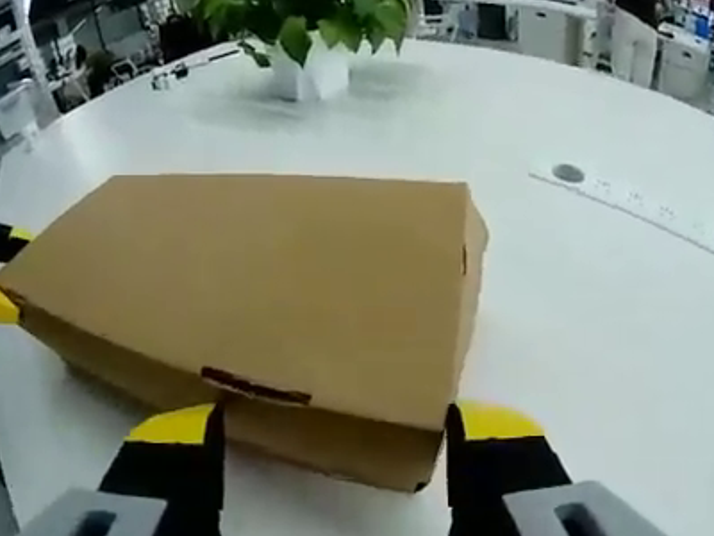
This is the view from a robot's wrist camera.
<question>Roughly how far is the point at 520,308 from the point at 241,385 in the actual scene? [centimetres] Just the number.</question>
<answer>20.9</answer>
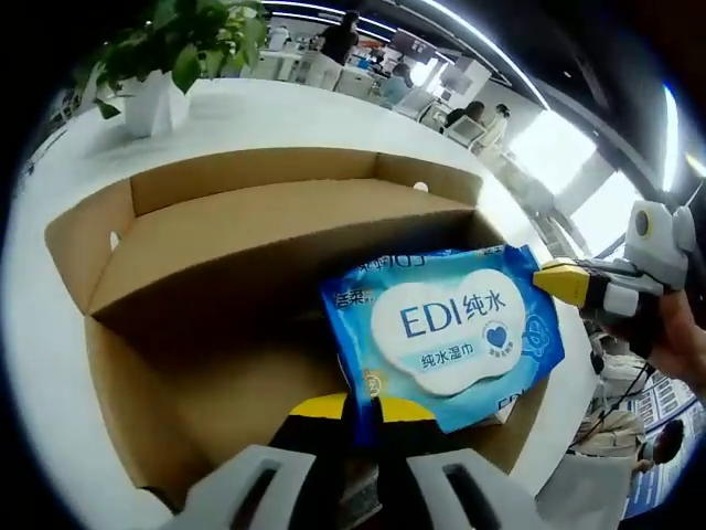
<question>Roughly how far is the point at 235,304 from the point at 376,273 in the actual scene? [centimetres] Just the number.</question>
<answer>8.3</answer>
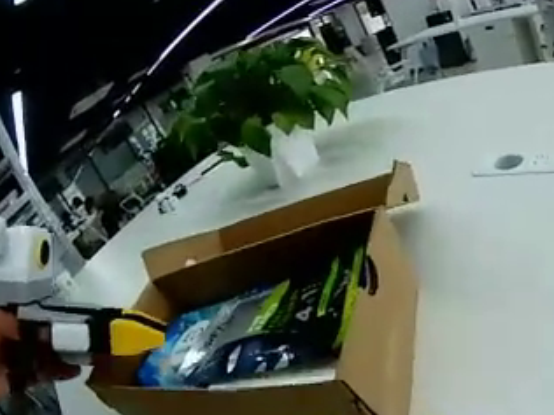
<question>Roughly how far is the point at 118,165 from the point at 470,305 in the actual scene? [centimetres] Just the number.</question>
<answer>650.9</answer>
